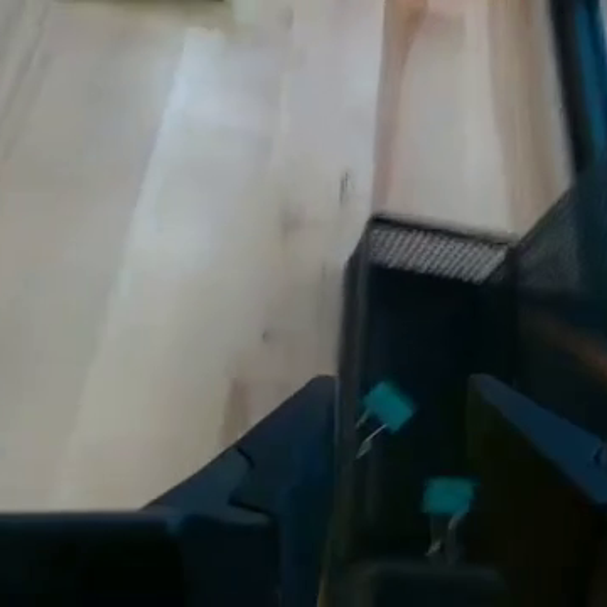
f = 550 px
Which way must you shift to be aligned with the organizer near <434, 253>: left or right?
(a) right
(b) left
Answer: (a)
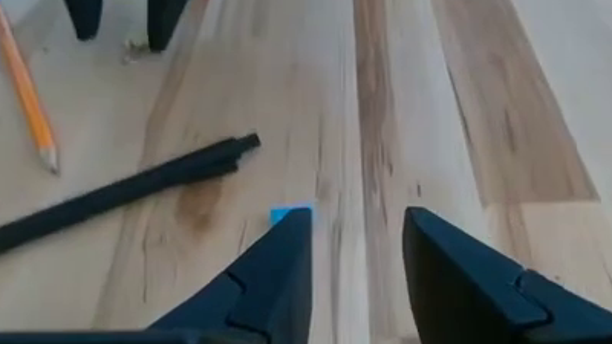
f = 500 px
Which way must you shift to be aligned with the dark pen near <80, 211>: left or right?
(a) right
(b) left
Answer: (b)
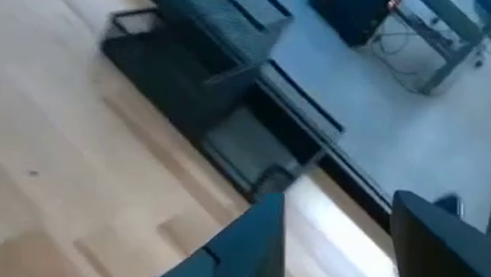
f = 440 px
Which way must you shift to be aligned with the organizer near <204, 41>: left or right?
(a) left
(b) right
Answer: (a)
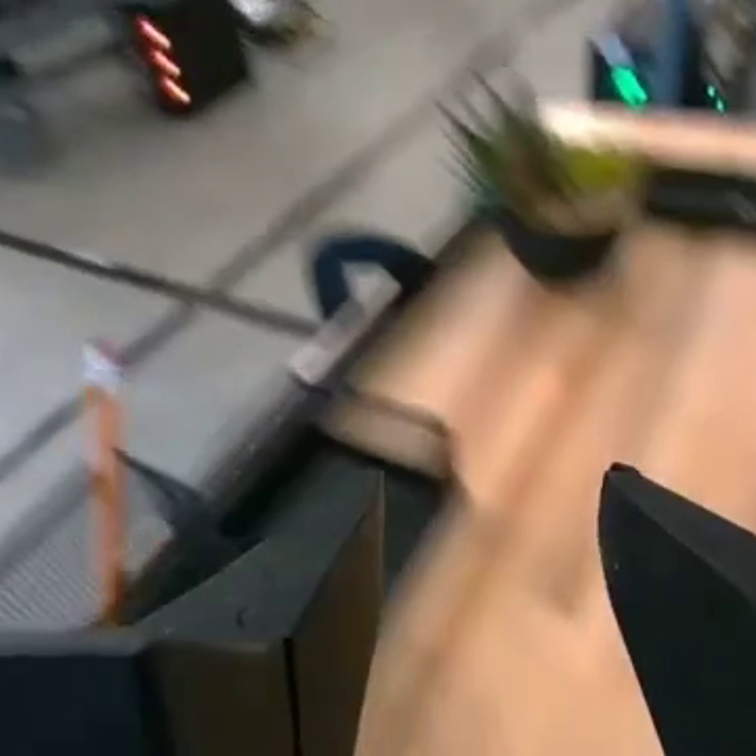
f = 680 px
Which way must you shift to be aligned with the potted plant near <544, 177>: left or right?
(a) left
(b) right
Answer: (b)
